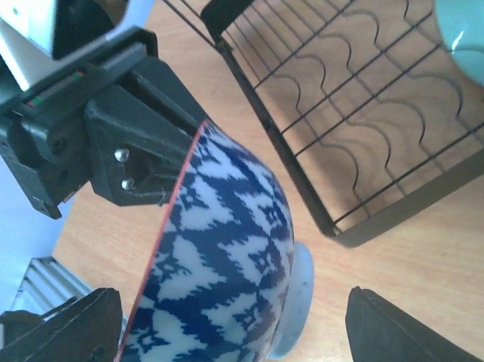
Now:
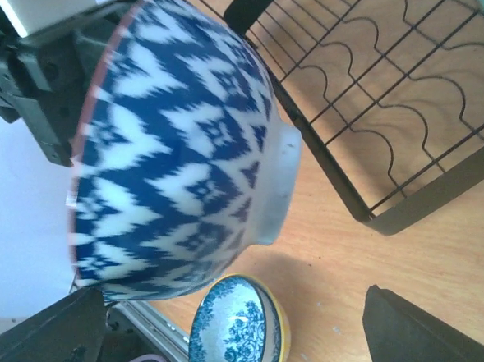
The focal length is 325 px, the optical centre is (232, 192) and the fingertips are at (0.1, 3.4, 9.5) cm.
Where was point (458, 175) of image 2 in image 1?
[417, 199]
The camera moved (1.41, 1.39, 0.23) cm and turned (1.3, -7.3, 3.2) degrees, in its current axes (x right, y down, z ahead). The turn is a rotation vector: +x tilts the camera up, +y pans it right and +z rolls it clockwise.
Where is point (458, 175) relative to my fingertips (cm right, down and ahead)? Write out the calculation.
Match in image 1: (417, 199)
Lens distortion: small
Without the rotation = (417, 199) rotated by (-1.3, 7.3, -3.2) degrees = (477, 195)
Shift in y = 195 - 175 = 20 px
Pixels from centre = 195 - 192 = 3 px
Depth = (focal length · move down - pixels from centre · move ahead) / shift = (325 · 1.39 - 3 · 0.23) / 20 = (451.75 - 0.69) / 20 = 451.06 / 20 = 22.6 cm
Right of the camera ≈ 16.0 cm
Down from the camera ≈ -1.2 cm
From the fingertips = (right, down, depth) - fingertips = (16.0, -1.2, 22.6) - (0.1, 3.4, 9.5) = (15.9, -4.6, 13.1) cm
Would the fingertips close on that exact spot? no
